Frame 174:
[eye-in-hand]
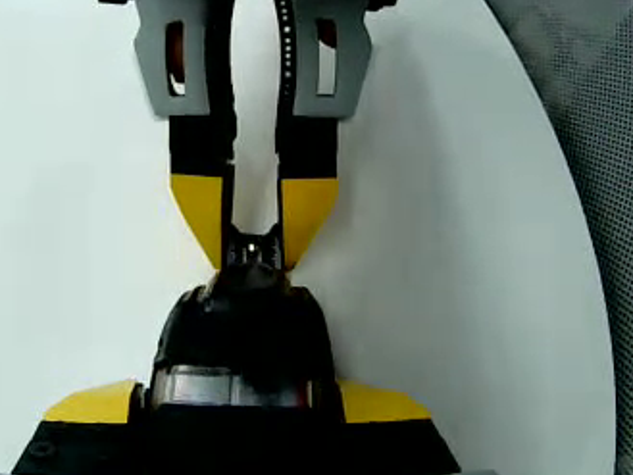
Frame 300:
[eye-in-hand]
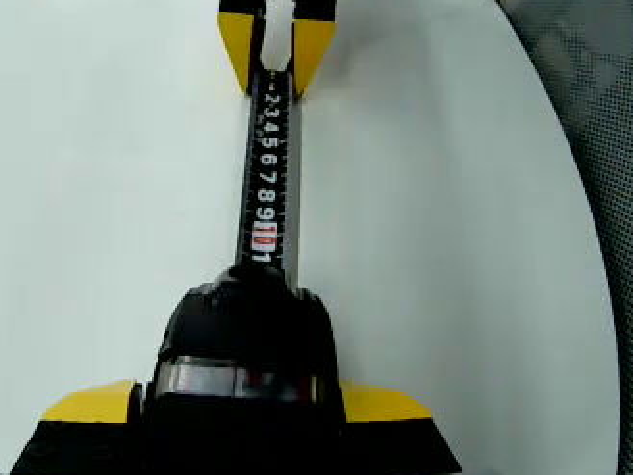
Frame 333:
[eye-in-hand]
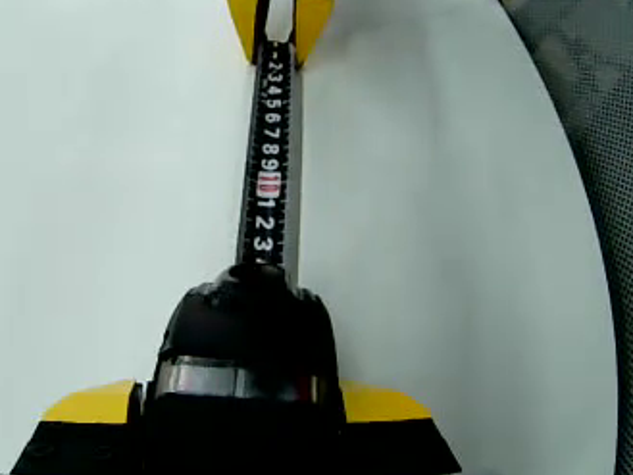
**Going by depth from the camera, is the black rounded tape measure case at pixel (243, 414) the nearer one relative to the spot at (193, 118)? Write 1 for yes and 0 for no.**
1

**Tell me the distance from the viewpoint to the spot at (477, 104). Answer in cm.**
About 24.4 centimeters.

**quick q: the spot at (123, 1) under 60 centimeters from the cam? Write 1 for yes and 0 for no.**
1

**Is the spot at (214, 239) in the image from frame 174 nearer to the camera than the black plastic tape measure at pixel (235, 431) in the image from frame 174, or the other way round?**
The black plastic tape measure at pixel (235, 431) in the image from frame 174, I think.

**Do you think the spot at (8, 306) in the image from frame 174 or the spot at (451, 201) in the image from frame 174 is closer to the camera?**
The spot at (8, 306) in the image from frame 174 is in front.

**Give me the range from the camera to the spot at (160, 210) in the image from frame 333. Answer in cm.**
Maybe 18.9 centimeters.

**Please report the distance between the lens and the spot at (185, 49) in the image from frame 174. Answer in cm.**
It's about 12.4 centimeters away.

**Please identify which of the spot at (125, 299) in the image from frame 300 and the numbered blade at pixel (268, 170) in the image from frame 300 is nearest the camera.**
Pretty sure it's the spot at (125, 299) in the image from frame 300.

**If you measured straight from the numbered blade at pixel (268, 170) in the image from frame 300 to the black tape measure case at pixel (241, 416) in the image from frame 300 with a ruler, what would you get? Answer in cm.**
Looks like 14.1 centimeters.

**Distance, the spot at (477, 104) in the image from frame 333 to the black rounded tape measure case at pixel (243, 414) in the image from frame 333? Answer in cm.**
It's about 23.8 centimeters.

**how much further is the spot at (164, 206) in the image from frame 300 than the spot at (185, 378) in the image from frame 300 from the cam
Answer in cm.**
Around 11.3 centimeters deeper.

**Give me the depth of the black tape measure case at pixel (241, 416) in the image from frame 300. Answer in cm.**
The depth is 7.5 centimeters.

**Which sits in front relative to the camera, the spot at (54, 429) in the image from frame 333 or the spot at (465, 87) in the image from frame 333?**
The spot at (54, 429) in the image from frame 333, I think.

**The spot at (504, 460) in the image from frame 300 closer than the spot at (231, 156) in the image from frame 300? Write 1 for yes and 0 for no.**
1

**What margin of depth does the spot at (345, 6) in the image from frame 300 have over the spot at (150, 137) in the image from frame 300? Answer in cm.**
Roughly 7.1 centimeters.

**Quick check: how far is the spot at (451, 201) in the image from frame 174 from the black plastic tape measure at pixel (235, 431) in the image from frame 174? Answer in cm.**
The distance is about 16.8 centimeters.

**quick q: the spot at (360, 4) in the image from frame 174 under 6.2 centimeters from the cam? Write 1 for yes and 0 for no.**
0

